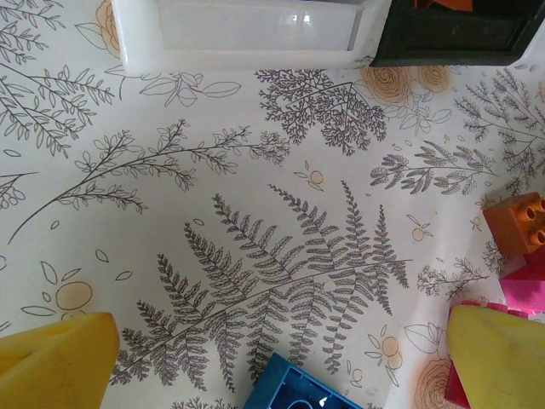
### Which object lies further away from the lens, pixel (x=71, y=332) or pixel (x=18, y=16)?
Pixel (x=18, y=16).

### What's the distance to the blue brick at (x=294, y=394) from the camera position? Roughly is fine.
14 cm.

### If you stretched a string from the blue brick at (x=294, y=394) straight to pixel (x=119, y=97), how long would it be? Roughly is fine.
15 cm.

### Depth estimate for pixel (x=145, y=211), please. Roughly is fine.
15 cm.

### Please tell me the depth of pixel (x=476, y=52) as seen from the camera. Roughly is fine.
20 cm.

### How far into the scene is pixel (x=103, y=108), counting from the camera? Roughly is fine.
15 cm.

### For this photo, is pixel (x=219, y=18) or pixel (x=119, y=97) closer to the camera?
Pixel (x=219, y=18).

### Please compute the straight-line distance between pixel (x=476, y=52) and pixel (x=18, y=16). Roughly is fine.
24 cm.

